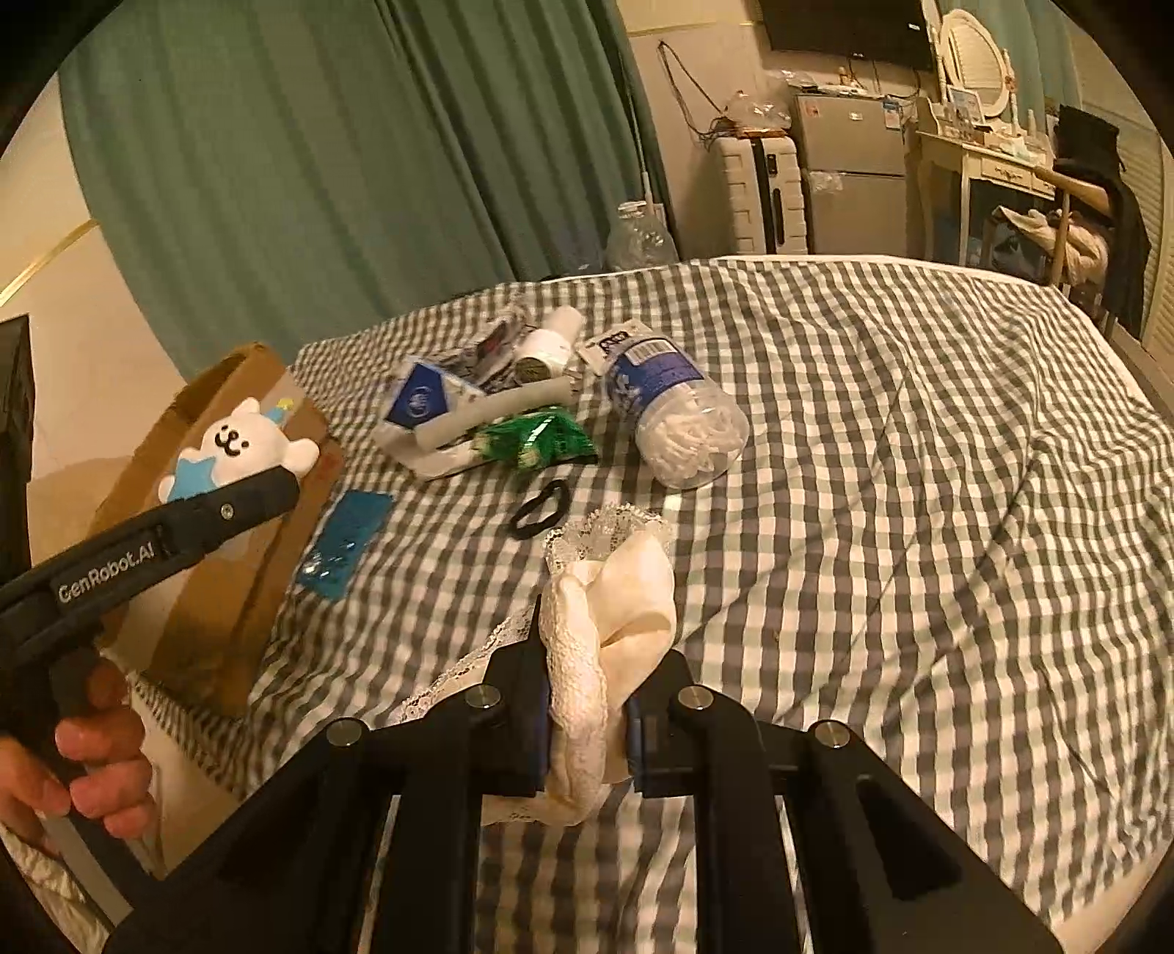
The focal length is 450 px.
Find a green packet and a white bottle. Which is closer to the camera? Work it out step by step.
Green packet: at (540, 439), depth ≈ 28.5 cm
White bottle: at (690, 428), depth ≈ 24.3 cm
Compare the depths: 24.3 < 28.5
Answer: white bottle
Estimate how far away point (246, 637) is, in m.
0.255
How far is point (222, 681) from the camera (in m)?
0.223
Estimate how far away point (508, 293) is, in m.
0.460
